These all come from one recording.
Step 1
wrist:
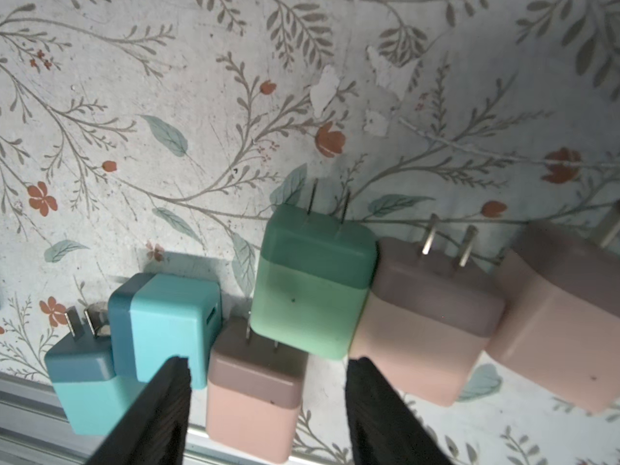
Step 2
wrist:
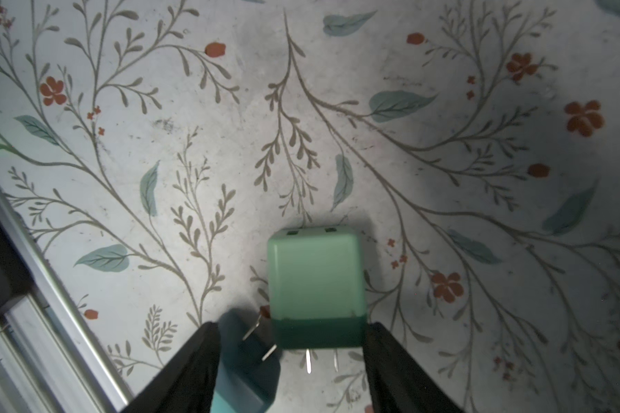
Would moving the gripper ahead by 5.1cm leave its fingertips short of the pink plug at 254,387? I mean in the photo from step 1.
no
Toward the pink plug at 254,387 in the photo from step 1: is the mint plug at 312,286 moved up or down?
down
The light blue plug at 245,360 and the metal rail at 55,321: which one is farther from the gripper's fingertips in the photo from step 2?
metal rail
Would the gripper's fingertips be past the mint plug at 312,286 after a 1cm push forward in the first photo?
no
